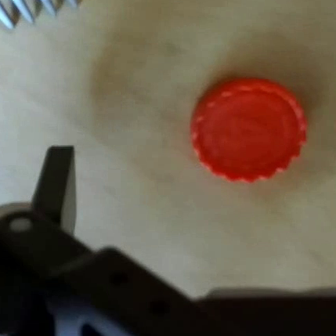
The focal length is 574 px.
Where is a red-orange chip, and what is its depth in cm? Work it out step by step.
Position in the image: (248, 130)
Edge pixels: (189, 127), (306, 132)
Apparent size = √((306 - 189)² + (132 - 127)²) = 117 px
Actual size ≈ 3.3 cm
Distance = focal length × actual size / apparent size = 574 × 3.3 / 117 = 16.2 cm
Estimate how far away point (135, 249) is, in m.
0.184
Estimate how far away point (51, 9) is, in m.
0.152
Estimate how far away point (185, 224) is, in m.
0.180
